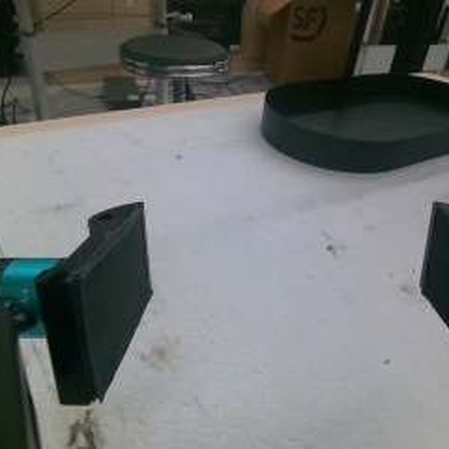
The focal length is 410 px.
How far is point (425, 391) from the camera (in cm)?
17.9
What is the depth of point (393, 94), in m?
0.531
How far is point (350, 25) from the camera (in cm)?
248.4
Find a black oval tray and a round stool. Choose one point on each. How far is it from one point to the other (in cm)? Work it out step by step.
Black oval tray: pixel (373, 124), depth ≈ 45.3 cm
Round stool: pixel (161, 57), depth ≈ 105.9 cm
Gap across the image ≈ 49.3 cm
Depth gap = 105.9 − 45.3 = 60.6 cm
Straight-line distance = √(gap across the image² + depth gap²) = √(49.3² + 60.6²) = 78.1 cm
